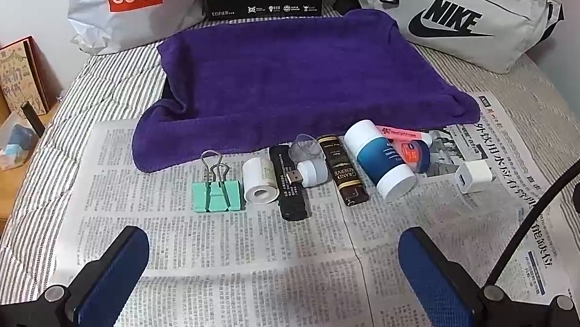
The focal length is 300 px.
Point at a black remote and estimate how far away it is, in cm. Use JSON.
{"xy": [288, 188], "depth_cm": 25.8}
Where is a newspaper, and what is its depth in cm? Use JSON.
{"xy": [229, 292], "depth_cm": 19.9}
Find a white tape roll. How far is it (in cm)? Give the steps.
Position in the image: (259, 182)
Edge pixels: (257, 157), (262, 204)
Apparent span = √((262 − 257)² + (204 − 157)²) = 47 px
Actual span ≈ 4.1 cm
Depth = focal length × actual span ÷ apparent span = 300 × 4.1 ÷ 47 = 26.2 cm
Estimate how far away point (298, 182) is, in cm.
26.1
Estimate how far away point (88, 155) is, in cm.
29.4
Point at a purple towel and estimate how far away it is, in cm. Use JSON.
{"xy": [297, 78], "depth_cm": 37.5}
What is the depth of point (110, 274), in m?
0.076
